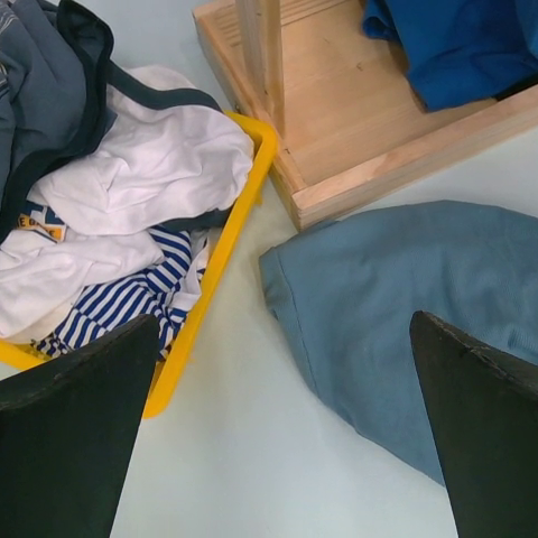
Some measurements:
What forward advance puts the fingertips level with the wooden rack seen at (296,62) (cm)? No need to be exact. roughly 37 cm
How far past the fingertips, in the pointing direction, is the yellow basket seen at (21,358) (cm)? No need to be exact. roughly 7 cm
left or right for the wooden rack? right
